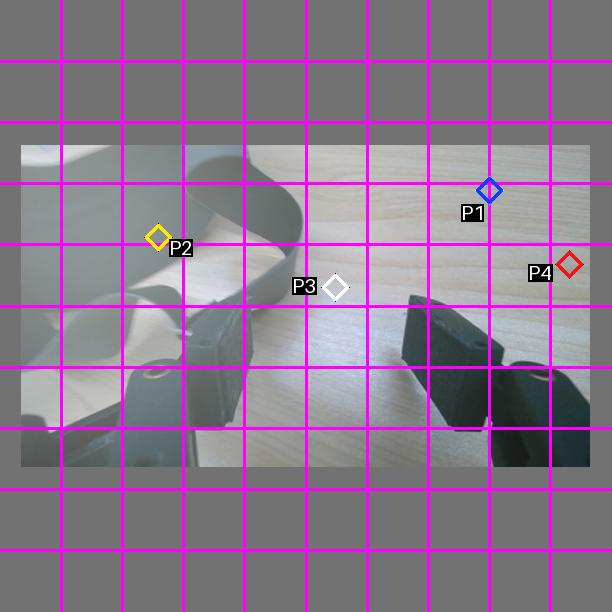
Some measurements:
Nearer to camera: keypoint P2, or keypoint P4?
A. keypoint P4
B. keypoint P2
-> A. keypoint P4
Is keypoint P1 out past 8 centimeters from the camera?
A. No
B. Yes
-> B. Yes
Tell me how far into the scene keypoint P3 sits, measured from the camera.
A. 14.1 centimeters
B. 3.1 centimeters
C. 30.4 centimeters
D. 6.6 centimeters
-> A. 14.1 centimeters
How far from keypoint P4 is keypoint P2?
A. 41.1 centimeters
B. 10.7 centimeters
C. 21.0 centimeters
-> C. 21.0 centimeters
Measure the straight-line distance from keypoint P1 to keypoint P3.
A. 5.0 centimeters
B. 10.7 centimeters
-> B. 10.7 centimeters
